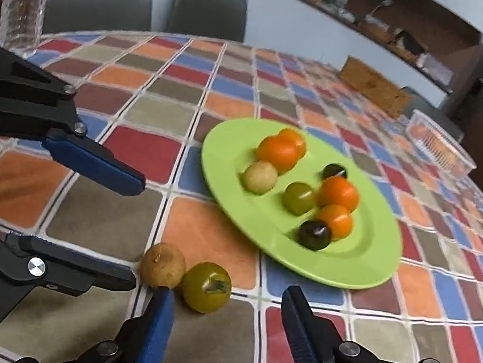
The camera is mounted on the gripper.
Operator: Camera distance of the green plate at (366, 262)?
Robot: ~8.9 inches
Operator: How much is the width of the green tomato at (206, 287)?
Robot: ~1.1 inches
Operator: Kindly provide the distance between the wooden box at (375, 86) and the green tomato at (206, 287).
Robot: ~36.8 inches
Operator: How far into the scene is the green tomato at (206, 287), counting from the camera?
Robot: ~6.0 inches
